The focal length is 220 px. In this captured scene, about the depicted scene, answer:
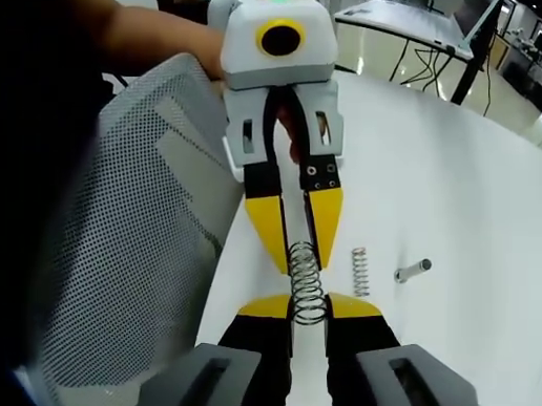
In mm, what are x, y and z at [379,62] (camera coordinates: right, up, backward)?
(1049, 1440, -1721)

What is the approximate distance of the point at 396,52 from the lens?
5.566 ft

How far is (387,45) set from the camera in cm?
168.7

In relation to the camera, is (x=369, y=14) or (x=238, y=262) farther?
(x=369, y=14)

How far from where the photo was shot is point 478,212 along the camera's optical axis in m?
0.220

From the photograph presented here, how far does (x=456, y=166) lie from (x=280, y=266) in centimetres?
33.5

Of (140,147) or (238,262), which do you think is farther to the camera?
(238,262)

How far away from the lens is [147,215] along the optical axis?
0.193 meters

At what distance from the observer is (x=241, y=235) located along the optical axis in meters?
0.252

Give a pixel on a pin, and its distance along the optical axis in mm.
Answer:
(414, 268), 165 mm

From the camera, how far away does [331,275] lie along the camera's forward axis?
21.6cm

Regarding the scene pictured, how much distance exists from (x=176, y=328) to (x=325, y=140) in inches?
9.98

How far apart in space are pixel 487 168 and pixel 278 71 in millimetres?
406

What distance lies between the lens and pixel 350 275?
21.4 cm

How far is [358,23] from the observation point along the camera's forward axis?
282 millimetres

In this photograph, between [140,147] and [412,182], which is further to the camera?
[412,182]

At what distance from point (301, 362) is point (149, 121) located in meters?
0.272

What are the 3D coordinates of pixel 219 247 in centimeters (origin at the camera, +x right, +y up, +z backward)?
(-7.3, -6.1, -30.0)
